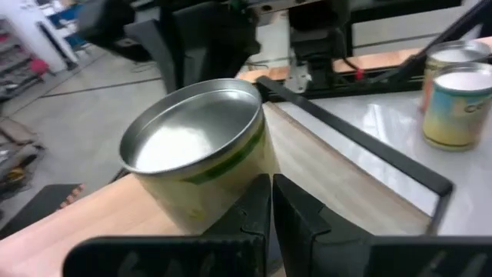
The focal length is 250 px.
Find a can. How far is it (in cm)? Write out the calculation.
Location: (457, 112)
Edges: (447, 149), (469, 63)
Size in the image = sqrt((469 - 447)**2 + (149 - 63)**2) = 89 px
Real size ~ 11.4 cm
Distance from the camera = focal length * real size / size in the image = 250 * 11.4 / 89 = 32.0 cm
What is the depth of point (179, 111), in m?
0.134
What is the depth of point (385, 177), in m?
0.339
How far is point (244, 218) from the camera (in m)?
0.066
